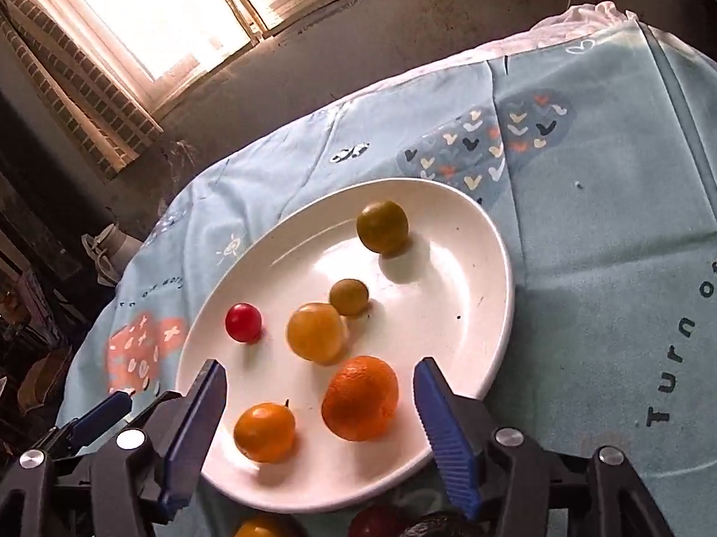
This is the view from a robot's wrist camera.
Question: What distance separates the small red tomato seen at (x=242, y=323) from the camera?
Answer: Around 286 mm.

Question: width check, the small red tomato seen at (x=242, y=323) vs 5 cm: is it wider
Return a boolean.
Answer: False

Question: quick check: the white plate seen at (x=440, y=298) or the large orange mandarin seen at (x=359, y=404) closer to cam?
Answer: The large orange mandarin.

